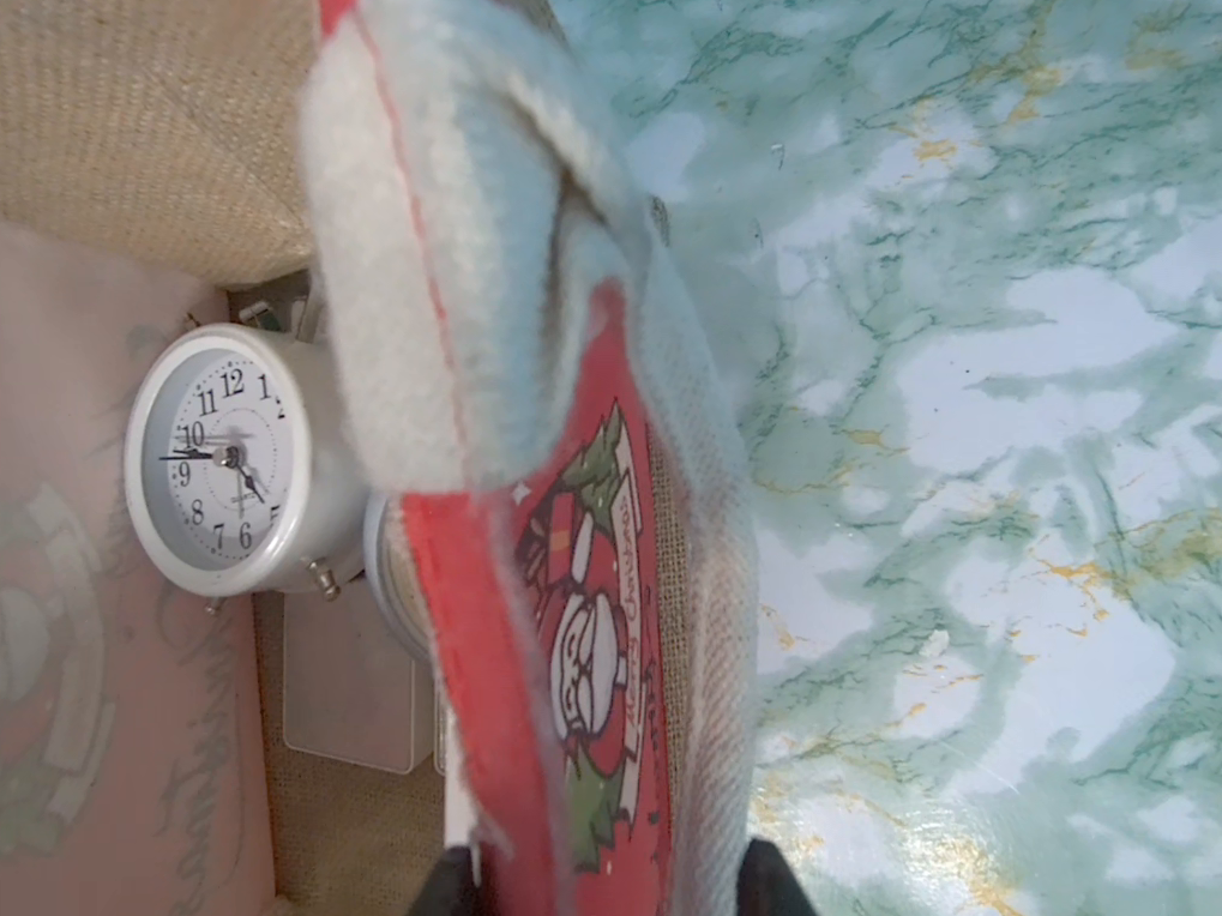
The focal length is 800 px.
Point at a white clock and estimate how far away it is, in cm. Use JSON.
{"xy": [246, 492], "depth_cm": 25.3}
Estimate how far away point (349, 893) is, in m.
0.316
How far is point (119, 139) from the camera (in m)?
0.166
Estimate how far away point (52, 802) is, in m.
0.233
